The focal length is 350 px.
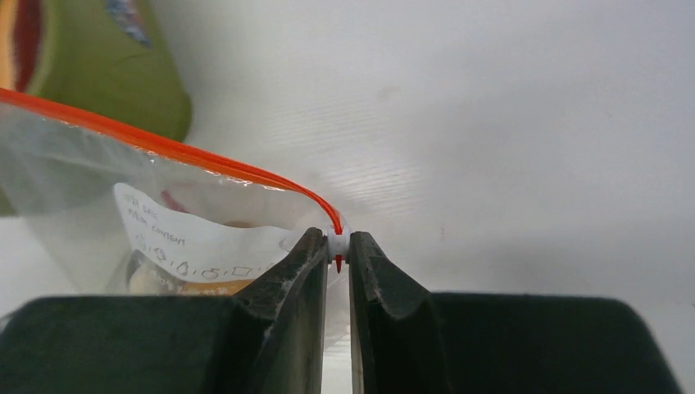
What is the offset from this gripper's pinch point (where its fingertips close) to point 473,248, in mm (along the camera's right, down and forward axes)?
(115, 28, 161)

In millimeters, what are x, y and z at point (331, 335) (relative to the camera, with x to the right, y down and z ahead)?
(-12, 130, 328)

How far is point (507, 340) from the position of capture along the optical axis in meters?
0.032

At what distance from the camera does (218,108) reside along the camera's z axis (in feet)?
1.249

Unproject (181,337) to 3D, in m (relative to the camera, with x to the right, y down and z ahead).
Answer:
(-0.015, 0.013, 0.032)

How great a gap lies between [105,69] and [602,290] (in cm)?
43.2

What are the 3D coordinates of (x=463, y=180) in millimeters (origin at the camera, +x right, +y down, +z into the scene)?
(106, -14, 316)

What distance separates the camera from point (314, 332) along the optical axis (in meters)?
0.097

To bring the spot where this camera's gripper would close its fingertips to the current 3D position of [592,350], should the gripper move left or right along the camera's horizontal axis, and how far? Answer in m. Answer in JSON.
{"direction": "right", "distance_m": 0.024}

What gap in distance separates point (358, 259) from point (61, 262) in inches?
17.62

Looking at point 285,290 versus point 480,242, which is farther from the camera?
point 480,242

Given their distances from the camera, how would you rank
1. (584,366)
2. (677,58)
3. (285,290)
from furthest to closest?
(677,58) → (285,290) → (584,366)

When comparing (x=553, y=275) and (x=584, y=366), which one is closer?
(x=584, y=366)

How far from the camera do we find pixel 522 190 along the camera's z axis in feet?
0.999

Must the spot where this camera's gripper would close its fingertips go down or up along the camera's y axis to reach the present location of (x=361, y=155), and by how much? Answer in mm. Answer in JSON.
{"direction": "up", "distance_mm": 57}

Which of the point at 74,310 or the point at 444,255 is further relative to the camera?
the point at 444,255

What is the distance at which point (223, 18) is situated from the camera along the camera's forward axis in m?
0.388

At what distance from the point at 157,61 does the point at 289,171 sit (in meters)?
0.163

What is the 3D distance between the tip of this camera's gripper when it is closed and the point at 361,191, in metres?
0.190

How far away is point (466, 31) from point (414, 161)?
0.130 metres

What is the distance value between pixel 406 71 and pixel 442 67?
0.107ft

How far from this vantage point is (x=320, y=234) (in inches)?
5.50

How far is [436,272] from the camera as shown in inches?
12.43

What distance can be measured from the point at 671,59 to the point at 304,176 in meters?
0.328

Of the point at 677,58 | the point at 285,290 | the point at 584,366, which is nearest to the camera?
the point at 584,366

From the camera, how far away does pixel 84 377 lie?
0.097 ft

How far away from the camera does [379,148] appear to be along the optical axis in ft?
1.105
